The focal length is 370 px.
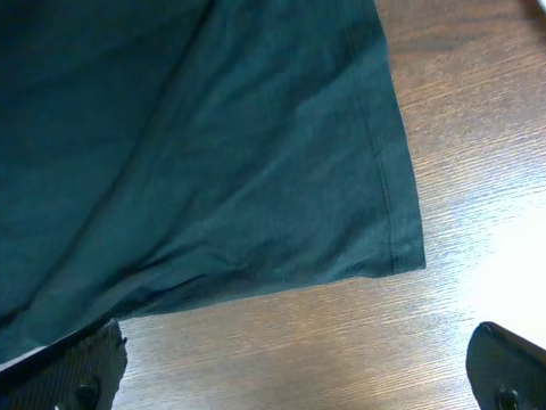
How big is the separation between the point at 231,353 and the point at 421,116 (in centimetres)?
23.9

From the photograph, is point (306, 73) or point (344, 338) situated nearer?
point (306, 73)

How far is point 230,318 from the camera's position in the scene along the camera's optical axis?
30.5 centimetres

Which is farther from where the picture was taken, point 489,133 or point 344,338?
point 344,338

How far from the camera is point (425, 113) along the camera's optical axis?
249mm

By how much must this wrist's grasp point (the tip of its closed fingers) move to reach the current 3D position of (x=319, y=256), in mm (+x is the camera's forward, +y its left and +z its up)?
(186, -30, -5)

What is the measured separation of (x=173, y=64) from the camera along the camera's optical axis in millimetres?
272

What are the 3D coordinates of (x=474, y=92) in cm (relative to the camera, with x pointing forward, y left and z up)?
(24.1, -13.7, 7.6)

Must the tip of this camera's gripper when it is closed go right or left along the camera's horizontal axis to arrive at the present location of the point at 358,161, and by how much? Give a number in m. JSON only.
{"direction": "right", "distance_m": 0.056}

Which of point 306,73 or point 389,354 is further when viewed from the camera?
point 389,354

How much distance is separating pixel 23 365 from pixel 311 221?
0.220 metres

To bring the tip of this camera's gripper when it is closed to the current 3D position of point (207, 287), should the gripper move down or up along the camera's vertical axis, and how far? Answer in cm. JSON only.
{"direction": "down", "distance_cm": 3.1}

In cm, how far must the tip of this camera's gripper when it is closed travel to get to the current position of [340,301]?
20.1

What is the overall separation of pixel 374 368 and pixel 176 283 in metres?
0.174

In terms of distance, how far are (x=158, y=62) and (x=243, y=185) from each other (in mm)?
109

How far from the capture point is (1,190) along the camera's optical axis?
31.6 centimetres

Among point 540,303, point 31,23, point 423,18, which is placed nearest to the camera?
point 423,18

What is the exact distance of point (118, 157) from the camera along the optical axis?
0.293 meters

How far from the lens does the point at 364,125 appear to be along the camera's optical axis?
25.7cm

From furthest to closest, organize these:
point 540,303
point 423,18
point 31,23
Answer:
1. point 31,23
2. point 540,303
3. point 423,18

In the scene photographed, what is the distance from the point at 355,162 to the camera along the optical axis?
0.263 m

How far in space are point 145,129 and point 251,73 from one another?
0.301ft

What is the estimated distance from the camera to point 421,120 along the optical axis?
0.250 m

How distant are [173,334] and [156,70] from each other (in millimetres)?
212

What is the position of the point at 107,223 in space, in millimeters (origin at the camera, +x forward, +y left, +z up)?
(304, 132, -15)

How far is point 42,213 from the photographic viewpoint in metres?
0.313

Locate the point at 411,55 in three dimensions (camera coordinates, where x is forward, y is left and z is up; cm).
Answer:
(24.4, -9.4, 10.2)
